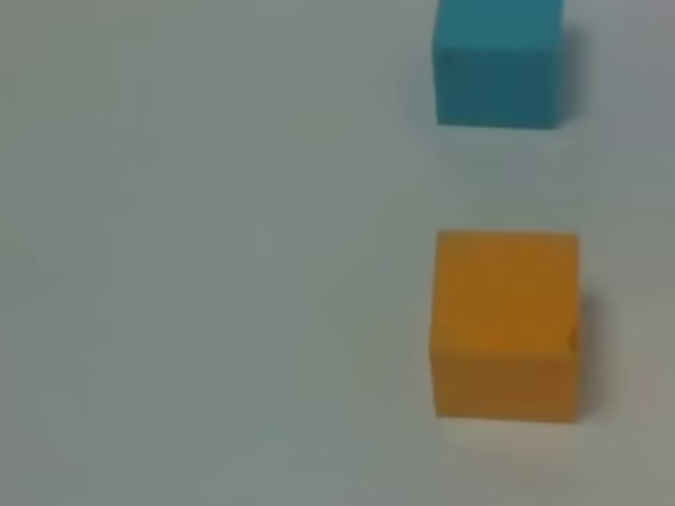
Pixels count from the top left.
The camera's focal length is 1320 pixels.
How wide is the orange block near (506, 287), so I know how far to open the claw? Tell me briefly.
About 3.8cm.
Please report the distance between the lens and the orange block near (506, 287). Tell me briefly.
I'd estimate 35.9cm.
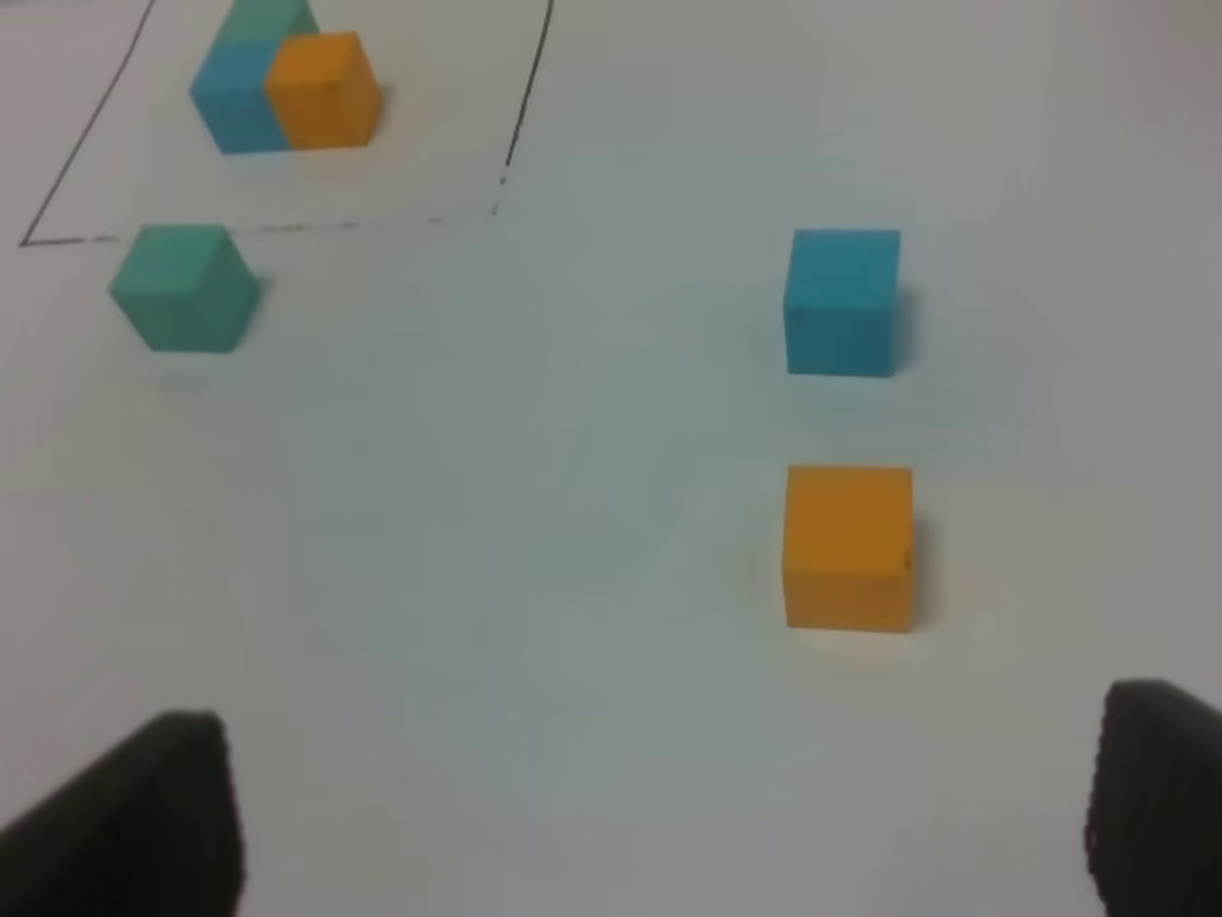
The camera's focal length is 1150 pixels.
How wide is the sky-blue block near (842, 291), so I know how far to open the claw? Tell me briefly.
About 3.9cm.
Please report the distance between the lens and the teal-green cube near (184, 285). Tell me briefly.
I'd estimate 46.5cm.
